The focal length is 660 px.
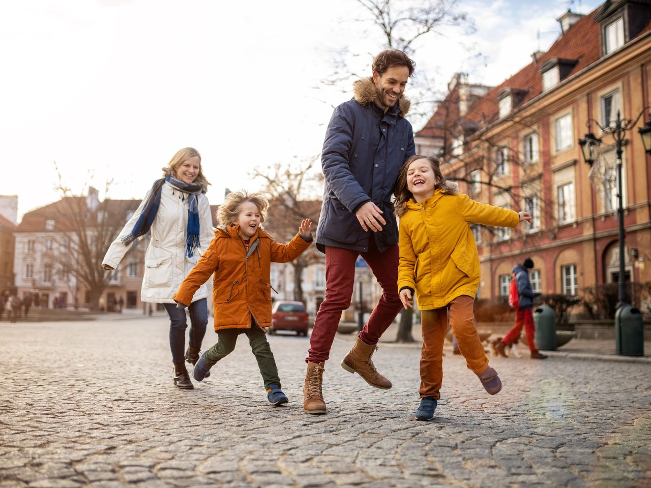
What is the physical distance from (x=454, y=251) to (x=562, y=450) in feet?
4.43

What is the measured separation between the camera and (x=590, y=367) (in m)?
9.68

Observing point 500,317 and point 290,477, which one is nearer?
point 290,477

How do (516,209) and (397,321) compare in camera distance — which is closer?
(516,209)

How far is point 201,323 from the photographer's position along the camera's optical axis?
583cm

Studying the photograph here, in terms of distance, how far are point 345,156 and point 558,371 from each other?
5542mm

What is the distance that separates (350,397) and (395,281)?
113 centimetres

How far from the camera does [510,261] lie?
3578 cm

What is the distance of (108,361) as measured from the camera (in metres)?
9.23

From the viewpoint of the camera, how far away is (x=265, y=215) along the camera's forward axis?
5.34 meters

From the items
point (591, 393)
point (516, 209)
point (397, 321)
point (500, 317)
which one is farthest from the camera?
point (397, 321)

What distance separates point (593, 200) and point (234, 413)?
89.7 ft

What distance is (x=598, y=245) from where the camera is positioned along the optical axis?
2800cm

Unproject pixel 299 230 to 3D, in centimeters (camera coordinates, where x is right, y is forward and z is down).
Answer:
(-20, 503, -10)

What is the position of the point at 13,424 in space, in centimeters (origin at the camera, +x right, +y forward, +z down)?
(-181, 383, 104)

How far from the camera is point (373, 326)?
4637mm

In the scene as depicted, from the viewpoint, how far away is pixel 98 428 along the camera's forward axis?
145 inches

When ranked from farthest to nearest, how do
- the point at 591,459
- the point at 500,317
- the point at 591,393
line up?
1. the point at 500,317
2. the point at 591,393
3. the point at 591,459

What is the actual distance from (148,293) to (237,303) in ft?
4.38

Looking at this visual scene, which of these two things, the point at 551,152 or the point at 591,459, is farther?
the point at 551,152

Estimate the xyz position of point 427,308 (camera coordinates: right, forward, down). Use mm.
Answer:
(644, 4176, 409)

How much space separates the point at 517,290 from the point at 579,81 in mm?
20913

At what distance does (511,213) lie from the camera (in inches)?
162
